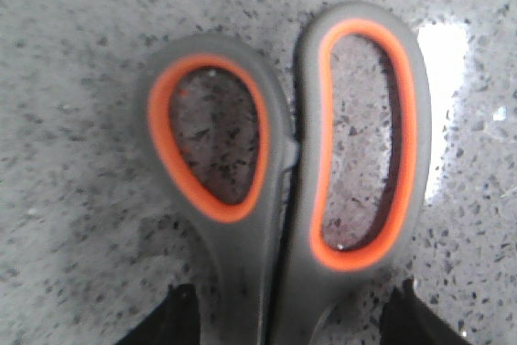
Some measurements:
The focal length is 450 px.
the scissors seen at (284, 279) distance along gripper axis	1.3 cm
